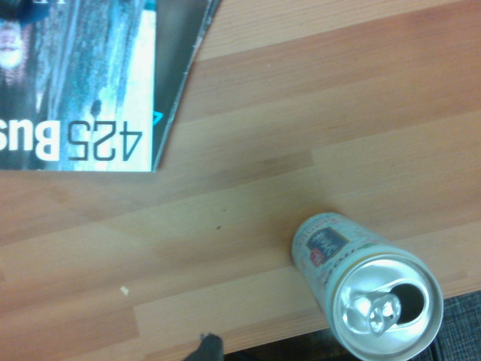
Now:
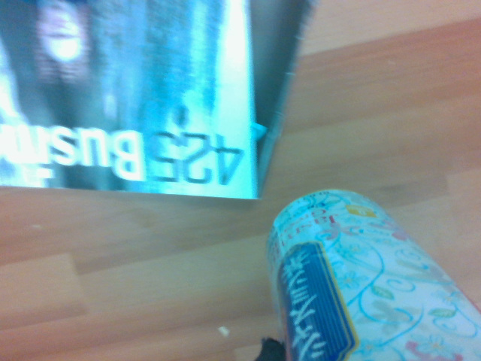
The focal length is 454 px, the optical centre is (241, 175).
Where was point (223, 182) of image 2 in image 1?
[124, 158]
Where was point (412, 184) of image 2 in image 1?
[283, 158]
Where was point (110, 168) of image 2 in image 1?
[32, 151]
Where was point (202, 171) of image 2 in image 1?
[108, 151]
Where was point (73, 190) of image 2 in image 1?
[2, 173]
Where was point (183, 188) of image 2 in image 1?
[91, 165]
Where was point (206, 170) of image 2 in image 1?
[111, 149]
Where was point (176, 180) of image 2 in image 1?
[86, 158]
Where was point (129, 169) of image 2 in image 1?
[47, 151]
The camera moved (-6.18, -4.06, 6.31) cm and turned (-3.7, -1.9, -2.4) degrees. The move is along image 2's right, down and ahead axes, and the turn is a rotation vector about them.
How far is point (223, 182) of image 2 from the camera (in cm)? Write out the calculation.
Same point in image 1: (124, 158)
Lens distortion: small
Corrected for the turn = (124, 158) rotated by (3.7, 1.9, 2.4) degrees = (141, 124)
Parallax in x = 141 − 223 = -82 px
Pixels from centre = 141 − 241 = -100 px
Depth = (focal length × move right − pixels from centre × move ahead) / parallax = (454 × (-6.18) − (-100) × 6.31) / (-82) = (-2805.72 − (-631)) / (-82) = -2174.72 / (-82) = 26.5 cm
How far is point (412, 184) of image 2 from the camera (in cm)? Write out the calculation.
Same point in image 1: (283, 158)
Lens distortion: small
Corrected for the turn = (283, 158) rotated by (3.7, 1.9, 2.4) degrees = (300, 131)
Parallax in x = 300 − 412 = -112 px
Pixels from centre = 300 − 241 = 59 px
Depth = (focal length × move right − pixels from centre × move ahead) / parallax = (454 × (-6.18) − 59 × 6.31) / (-112) = (-2805.72 − 372.29) / (-112) = -3178.01 / (-112) = 28.4 cm
